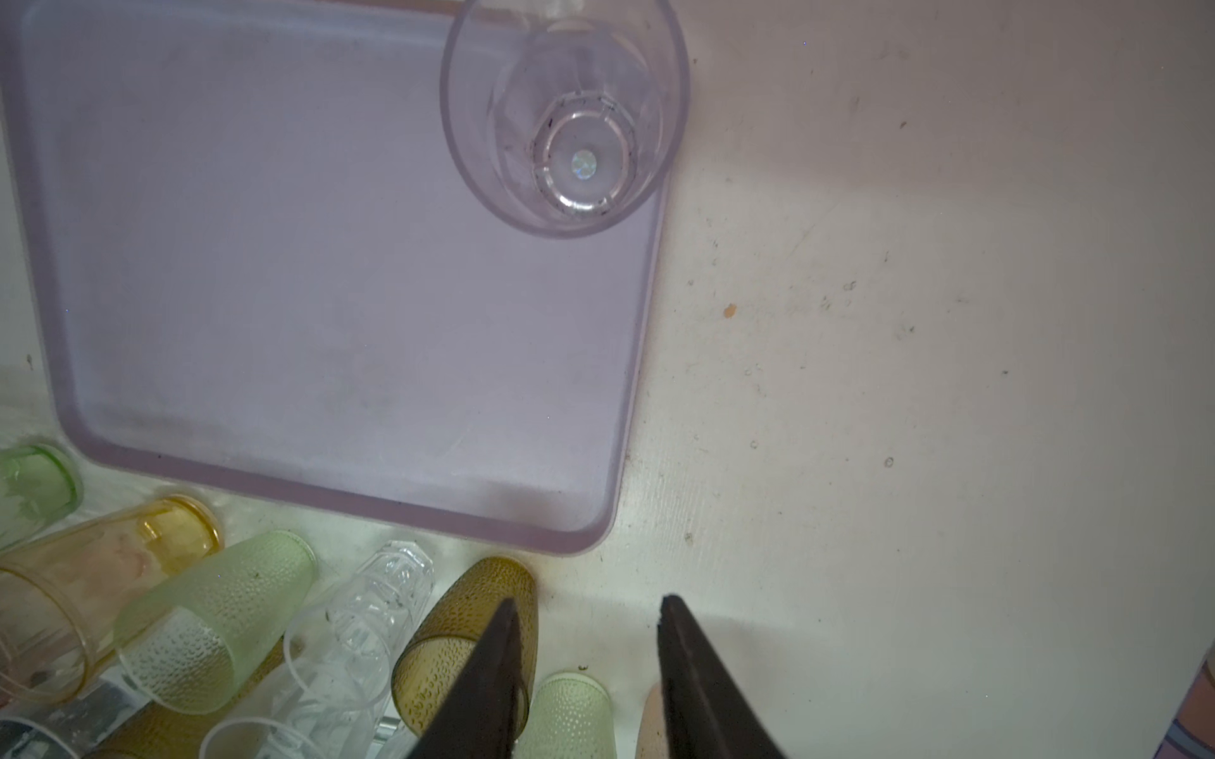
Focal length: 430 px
Q: Suppose the pale green dimpled tumbler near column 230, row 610 gets flicked horizontally so it crosses the whole picture before leaving. Does it go right or left?
A: right
Q: Stitching this image onto the left end of a panorama, would the pale green dimpled tumbler sit nearer the stitch line than the far edge?
A: no
